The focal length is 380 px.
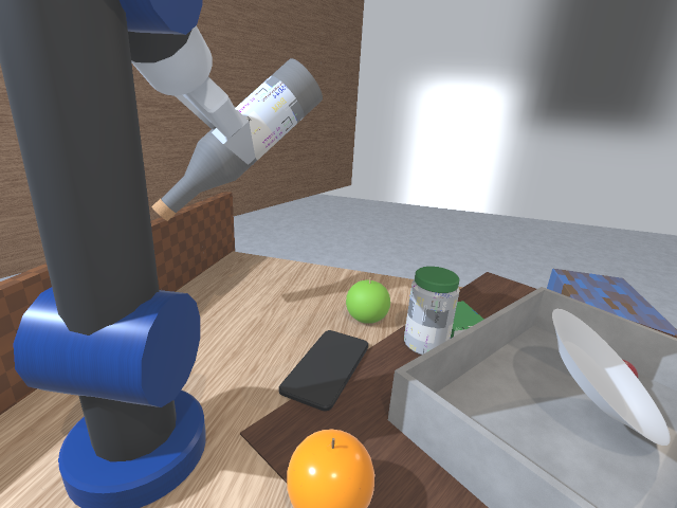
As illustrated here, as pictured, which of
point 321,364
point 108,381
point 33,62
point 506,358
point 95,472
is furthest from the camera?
point 506,358

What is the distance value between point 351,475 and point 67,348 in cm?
25.4

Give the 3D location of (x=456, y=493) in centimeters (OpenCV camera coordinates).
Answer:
(11.9, 24.1, 38.1)

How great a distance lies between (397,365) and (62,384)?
405mm

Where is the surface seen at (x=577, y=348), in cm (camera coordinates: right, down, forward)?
(32.1, 12.7, 51.0)

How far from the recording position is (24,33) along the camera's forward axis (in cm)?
22.9

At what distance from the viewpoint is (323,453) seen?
1.086 feet

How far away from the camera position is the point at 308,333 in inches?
24.74

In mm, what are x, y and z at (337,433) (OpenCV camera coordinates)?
(-1, 168, 355)

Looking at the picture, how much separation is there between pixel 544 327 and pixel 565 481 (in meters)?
0.317

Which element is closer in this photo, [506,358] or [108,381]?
[108,381]

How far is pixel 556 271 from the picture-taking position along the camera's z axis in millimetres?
2254

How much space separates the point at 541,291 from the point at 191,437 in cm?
57.4

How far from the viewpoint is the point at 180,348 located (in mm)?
357

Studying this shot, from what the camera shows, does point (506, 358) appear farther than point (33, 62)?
Yes

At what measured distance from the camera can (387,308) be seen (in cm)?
64.7

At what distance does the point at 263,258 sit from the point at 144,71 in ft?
1.885

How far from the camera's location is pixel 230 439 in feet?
1.407

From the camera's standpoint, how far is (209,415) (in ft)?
1.507

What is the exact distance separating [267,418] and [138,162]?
0.321 meters

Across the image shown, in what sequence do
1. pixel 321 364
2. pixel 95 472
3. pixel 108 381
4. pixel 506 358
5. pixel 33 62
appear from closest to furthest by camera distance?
pixel 33 62 → pixel 108 381 → pixel 95 472 → pixel 321 364 → pixel 506 358

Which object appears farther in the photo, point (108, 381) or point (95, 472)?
point (95, 472)

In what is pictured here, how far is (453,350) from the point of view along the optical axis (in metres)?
0.499
